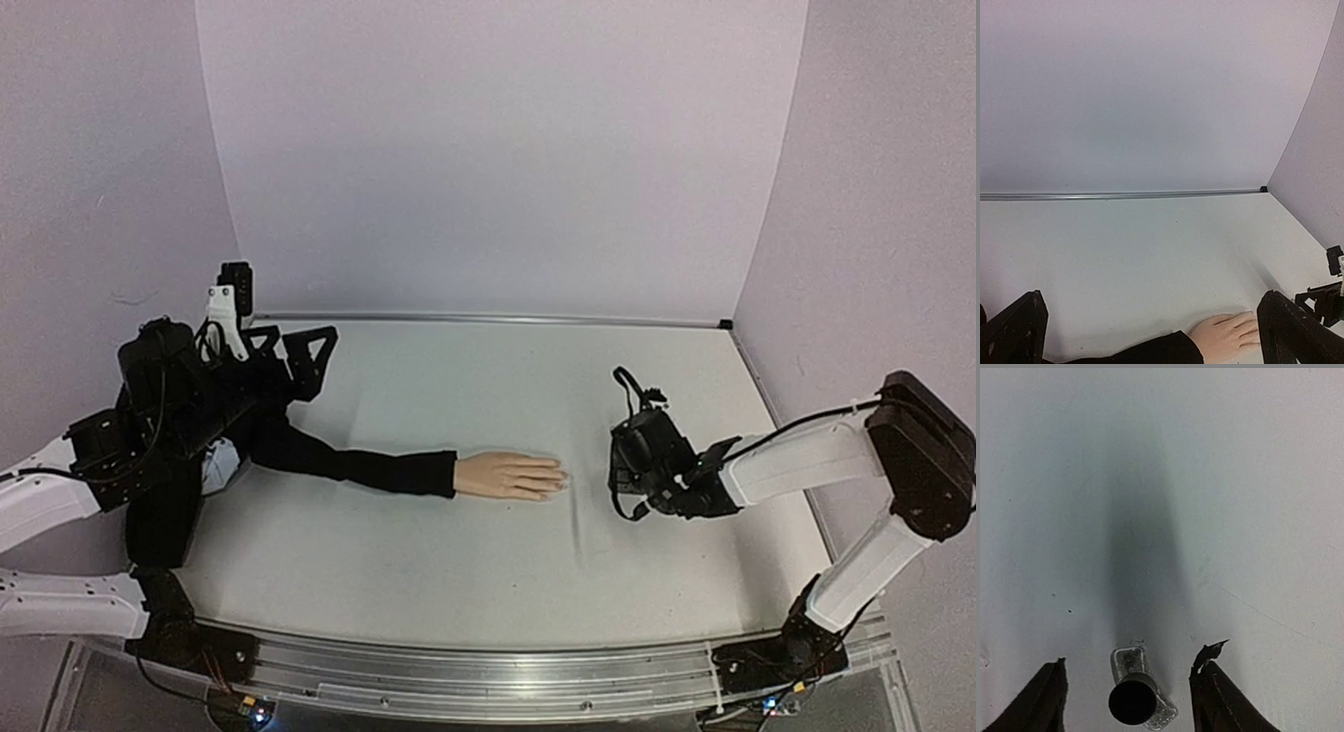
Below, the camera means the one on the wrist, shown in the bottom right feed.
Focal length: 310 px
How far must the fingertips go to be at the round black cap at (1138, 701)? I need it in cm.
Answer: ~2.5 cm
